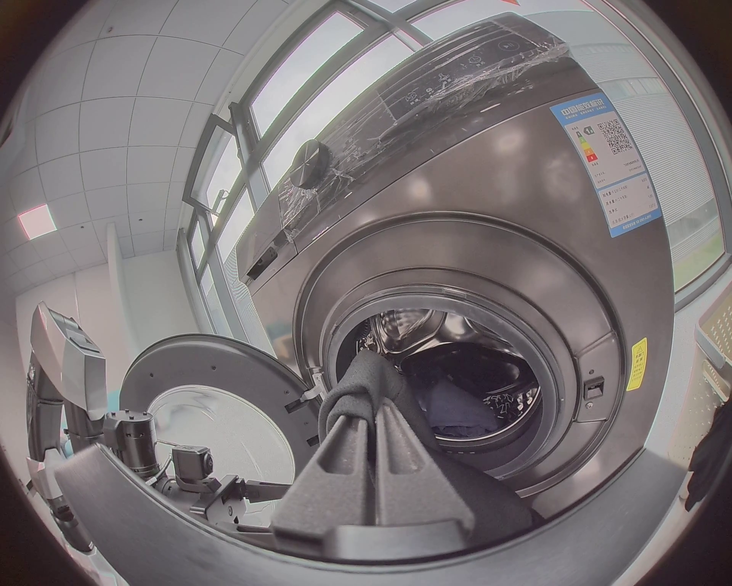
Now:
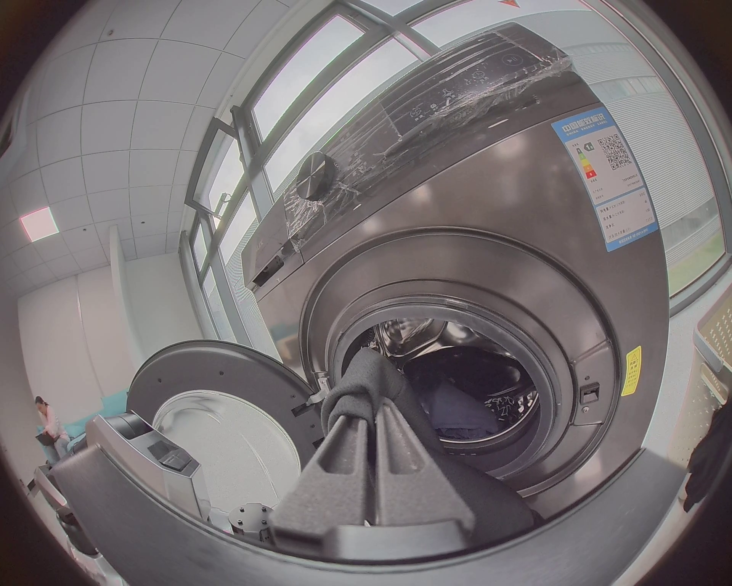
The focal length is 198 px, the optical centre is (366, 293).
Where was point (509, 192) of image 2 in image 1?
[508, 175]
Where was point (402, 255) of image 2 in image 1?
[398, 243]
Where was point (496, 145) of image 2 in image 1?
[494, 128]
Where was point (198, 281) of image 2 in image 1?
[196, 278]
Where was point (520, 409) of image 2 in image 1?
[520, 406]
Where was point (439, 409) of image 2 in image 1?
[437, 406]
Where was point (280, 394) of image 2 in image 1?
[274, 390]
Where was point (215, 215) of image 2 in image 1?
[213, 212]
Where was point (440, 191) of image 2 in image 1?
[437, 175]
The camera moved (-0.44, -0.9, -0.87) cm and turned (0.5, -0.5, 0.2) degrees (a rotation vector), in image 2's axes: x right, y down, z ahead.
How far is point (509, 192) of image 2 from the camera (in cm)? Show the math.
In image 1: (508, 175)
Lens distortion: too large to triangulate
Estimated depth ~ 12.3 cm
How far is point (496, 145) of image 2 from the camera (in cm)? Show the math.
In image 1: (494, 128)
Lens distortion: too large to triangulate
Estimated depth ~ 11.6 cm
